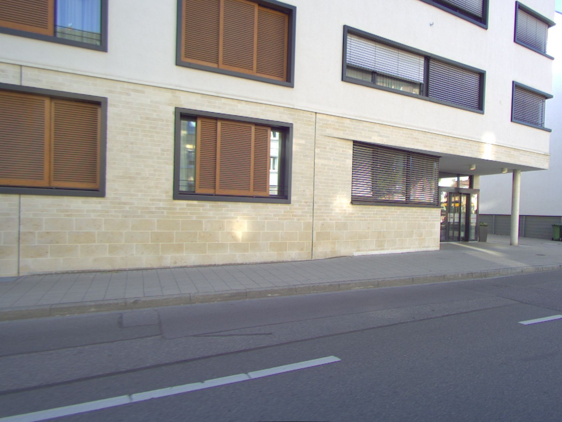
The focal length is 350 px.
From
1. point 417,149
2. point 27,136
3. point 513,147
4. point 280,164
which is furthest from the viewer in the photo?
point 513,147

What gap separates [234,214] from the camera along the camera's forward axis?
8.77 m

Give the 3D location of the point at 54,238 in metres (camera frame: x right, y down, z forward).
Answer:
(-4.70, 0.55, 7.38)

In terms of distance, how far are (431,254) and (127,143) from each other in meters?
9.31

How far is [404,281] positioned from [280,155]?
4.53 meters

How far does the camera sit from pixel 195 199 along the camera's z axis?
840cm

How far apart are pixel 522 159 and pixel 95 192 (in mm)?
15454

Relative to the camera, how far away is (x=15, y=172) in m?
7.26

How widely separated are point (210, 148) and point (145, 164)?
158 centimetres

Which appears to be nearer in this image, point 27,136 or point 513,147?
point 27,136

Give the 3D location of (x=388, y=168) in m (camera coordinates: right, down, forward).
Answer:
(3.57, -1.36, 11.37)

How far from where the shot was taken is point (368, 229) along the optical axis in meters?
10.8

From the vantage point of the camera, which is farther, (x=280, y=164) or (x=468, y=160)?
(x=468, y=160)

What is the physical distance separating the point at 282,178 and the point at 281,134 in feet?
3.81

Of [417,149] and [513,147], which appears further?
[513,147]

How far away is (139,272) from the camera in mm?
7774

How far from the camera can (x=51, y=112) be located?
7511 millimetres

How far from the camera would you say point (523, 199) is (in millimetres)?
21590

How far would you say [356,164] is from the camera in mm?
10771

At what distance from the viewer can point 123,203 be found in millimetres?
7811

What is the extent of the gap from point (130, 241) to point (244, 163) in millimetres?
3246

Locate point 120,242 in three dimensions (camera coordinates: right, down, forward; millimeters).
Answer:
(-3561, 660, 7820)

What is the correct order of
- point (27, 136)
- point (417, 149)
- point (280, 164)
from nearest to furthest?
point (27, 136)
point (280, 164)
point (417, 149)
